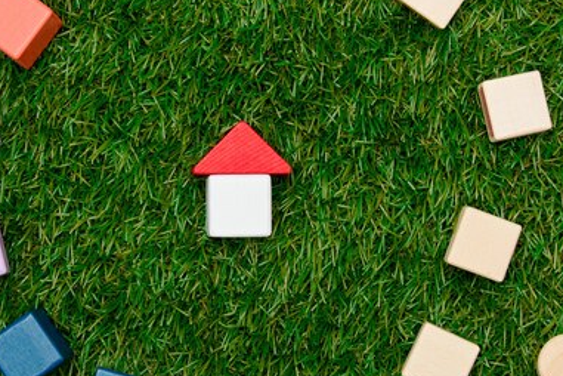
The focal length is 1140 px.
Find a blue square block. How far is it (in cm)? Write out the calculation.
Position in the image: (28, 350)
Opposite edges: (0, 370), (56, 330)
Size in pixels = √((56 − 0)² + (370 − 330)²) = 69 px
Actual size ≈ 3.3 cm
Depth = focal length × actual size / size in pixels = 1140 × 3.3 / 69 = 54.5 cm
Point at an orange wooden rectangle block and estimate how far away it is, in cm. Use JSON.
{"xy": [16, 22], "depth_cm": 54.8}
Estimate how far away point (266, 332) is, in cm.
55.6
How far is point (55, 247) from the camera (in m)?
0.560
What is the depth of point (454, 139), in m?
0.558
